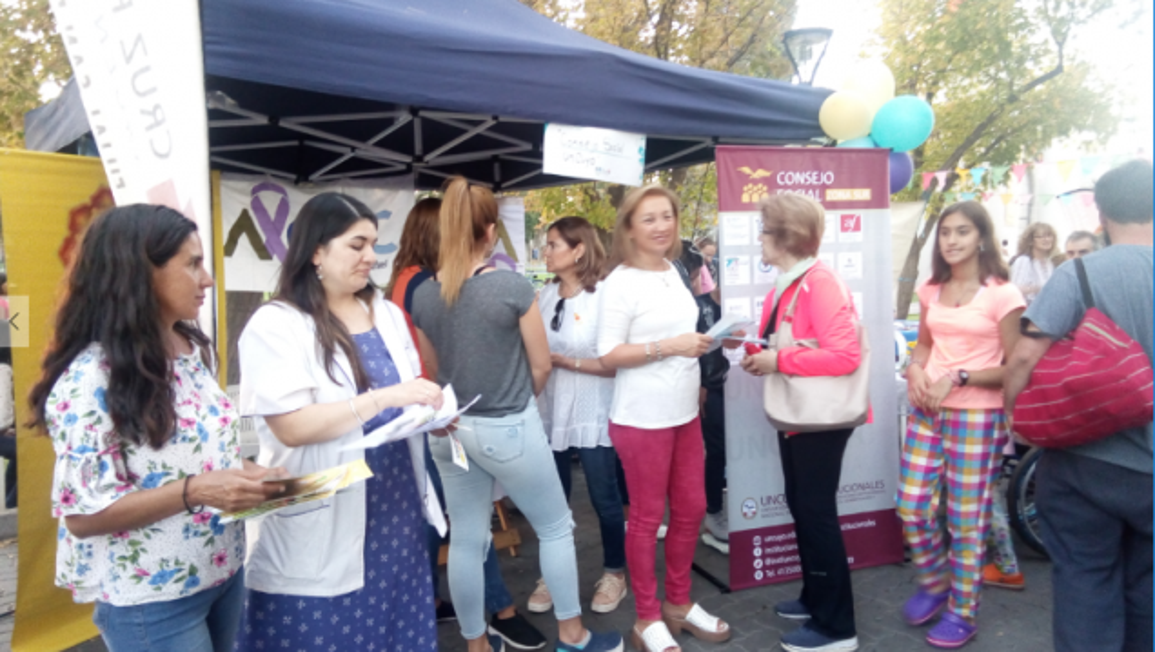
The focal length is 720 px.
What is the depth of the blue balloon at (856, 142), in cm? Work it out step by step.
Edge pixels: (836, 145), (876, 145)
Real size ≈ 20.4 cm
Apparent size = 876 - 836 = 40 px
Distance = focal length × real size / apparent size = 720 × 20.4 / 40 = 367.2 cm
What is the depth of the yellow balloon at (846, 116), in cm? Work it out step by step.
Edge pixels: (818, 113), (873, 113)
Real size ≈ 27.4 cm
Apparent size = 873 - 818 = 55 px
Distance = focal length × real size / apparent size = 720 × 27.4 / 55 = 358.7 cm
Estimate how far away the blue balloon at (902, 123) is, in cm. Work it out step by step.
Edge pixels: (871, 123), (933, 123)
Real size ≈ 31.8 cm
Apparent size = 933 - 871 = 62 px
Distance = focal length × real size / apparent size = 720 × 31.8 / 62 = 369.3 cm
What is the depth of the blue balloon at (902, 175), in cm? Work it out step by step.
Edge pixels: (893, 151), (895, 193)
Real size ≈ 23.4 cm
Apparent size = √((895 - 893)² + (193 - 151)²) = 42 px
Distance = focal length × real size / apparent size = 720 × 23.4 / 42 = 401.1 cm
